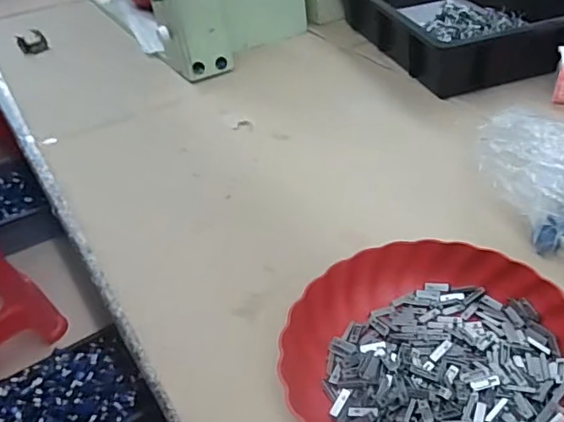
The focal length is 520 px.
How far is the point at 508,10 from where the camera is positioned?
0.991 metres

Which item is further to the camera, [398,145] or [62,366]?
[62,366]

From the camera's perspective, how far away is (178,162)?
2.482ft

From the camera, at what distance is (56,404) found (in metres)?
1.163

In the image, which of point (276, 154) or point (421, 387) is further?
point (276, 154)

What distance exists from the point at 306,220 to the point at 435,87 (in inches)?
14.45

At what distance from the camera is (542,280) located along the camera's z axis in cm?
42.4

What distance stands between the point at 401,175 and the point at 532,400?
35.2cm

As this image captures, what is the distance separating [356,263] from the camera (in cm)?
48.5

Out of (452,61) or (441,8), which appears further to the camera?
(441,8)

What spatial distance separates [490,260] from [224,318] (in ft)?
0.866

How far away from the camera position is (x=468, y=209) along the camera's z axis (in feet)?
1.955

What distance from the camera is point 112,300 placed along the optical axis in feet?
1.810

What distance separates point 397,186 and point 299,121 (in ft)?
0.744

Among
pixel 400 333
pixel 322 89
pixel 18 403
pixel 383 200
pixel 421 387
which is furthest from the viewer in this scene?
pixel 18 403

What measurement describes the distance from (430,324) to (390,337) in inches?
1.62

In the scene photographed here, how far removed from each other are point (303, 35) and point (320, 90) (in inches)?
10.20

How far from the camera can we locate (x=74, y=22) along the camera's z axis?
1.235 metres

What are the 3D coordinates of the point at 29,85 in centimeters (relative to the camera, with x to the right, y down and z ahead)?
(-47.8, -23.5, 112.8)

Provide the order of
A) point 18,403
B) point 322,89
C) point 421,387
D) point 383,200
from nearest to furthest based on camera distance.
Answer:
point 421,387, point 383,200, point 322,89, point 18,403

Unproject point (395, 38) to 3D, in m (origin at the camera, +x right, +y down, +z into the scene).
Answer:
(0.200, -0.292, 0.904)

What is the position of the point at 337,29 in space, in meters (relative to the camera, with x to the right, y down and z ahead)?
(0.122, -0.367, 1.100)

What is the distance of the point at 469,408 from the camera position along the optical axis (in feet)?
1.193
